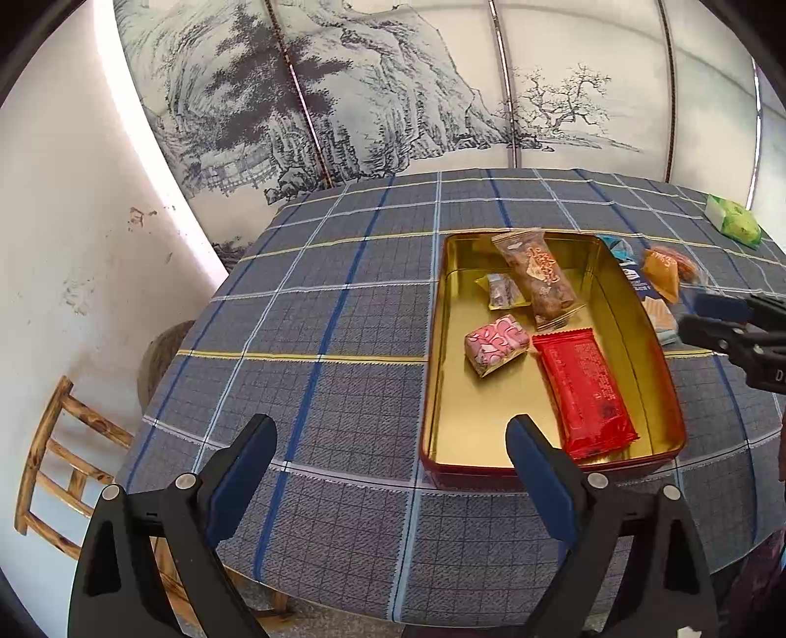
Where should a robot be, left or right of the glossy red flat packet at <585, 388>, to pull it away from the side edge of the picture it's nearest? Left
Panning which way, left or right, would carry the glossy red flat packet at <585, 388> out of view before it ever reaches the centre? Left
